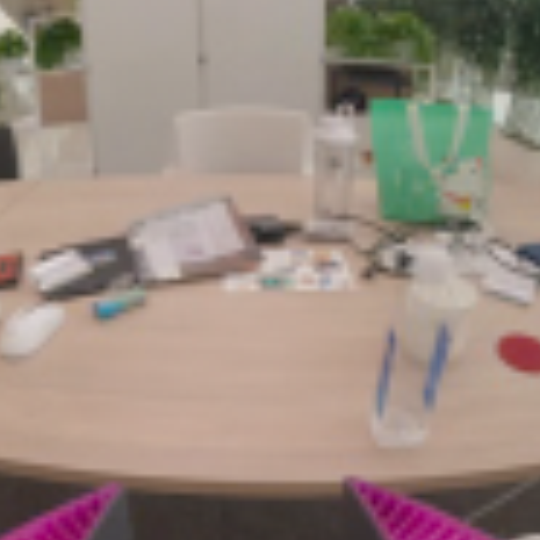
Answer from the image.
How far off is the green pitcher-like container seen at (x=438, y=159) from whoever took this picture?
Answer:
Looks like 100.9 cm.
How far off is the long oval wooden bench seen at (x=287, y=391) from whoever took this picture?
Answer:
Looks like 59.2 cm.
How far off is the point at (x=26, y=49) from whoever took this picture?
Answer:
Looks like 306.8 cm.
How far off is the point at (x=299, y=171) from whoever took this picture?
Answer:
Looks like 146.2 cm.
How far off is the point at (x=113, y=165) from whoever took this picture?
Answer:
Looks like 335.5 cm.
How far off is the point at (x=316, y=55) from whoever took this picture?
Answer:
Looks like 307.4 cm.
